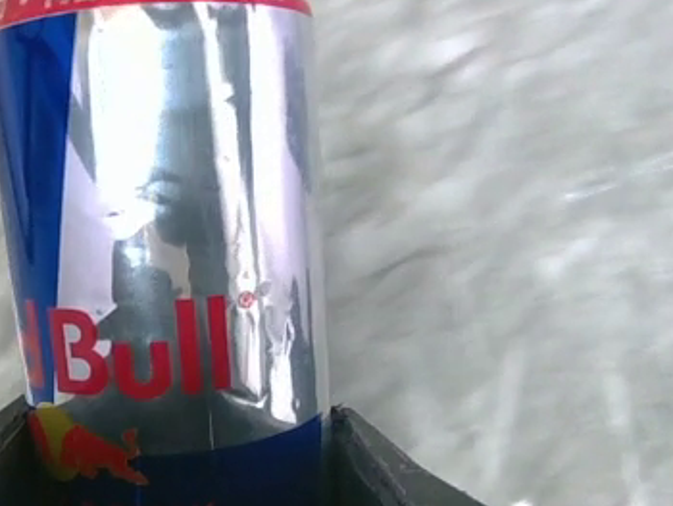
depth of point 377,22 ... 24.4cm.
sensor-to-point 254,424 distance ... 10.9cm.
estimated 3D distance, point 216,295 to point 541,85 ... 19.1cm.
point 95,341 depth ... 10.3cm.
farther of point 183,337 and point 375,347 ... Point 375,347.
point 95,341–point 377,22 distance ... 17.0cm.
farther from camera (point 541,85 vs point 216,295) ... Point 541,85.
